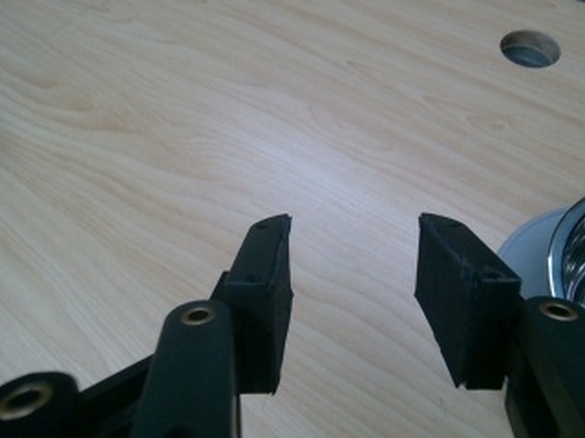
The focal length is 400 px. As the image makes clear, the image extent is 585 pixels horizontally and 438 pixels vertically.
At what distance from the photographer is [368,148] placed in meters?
0.294

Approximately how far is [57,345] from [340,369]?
171 mm

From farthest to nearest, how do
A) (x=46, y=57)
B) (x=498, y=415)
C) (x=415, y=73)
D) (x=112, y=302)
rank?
(x=46, y=57)
(x=415, y=73)
(x=112, y=302)
(x=498, y=415)

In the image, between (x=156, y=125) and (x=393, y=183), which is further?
(x=156, y=125)

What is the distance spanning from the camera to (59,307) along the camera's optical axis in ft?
0.861

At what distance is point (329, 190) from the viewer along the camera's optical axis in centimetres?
28.1

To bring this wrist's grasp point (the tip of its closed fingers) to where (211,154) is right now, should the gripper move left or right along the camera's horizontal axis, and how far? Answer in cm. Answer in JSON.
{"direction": "left", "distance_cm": 7.9}

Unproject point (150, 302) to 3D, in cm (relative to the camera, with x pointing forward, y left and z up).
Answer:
(25.6, 8.8, -5.2)

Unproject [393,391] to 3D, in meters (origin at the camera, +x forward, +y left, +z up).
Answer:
(0.213, -0.056, -0.095)

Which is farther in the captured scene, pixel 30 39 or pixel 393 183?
pixel 30 39

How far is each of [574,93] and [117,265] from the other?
1.197ft

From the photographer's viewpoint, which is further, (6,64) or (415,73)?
(6,64)

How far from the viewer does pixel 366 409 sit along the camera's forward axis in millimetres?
211

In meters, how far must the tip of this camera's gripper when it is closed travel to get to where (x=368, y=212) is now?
0.161

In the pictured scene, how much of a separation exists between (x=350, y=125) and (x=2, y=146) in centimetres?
28.1

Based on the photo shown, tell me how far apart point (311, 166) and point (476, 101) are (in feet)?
0.471

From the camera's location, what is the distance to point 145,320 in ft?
0.824

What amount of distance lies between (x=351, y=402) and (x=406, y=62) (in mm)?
272

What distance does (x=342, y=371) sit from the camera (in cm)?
22.2

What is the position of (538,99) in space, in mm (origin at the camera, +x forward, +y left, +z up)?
(299, -195, 95)

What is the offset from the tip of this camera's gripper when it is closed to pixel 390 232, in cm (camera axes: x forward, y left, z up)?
(14.8, -4.7, -0.3)

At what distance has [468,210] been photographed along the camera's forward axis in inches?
10.23

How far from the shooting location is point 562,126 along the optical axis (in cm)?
28.4

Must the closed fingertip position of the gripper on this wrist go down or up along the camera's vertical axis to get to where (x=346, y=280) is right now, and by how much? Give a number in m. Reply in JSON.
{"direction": "down", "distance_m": 0.032}

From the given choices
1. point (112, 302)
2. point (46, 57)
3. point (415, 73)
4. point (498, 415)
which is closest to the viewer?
point (498, 415)

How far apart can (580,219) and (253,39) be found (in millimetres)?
305

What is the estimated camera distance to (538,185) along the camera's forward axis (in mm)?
263
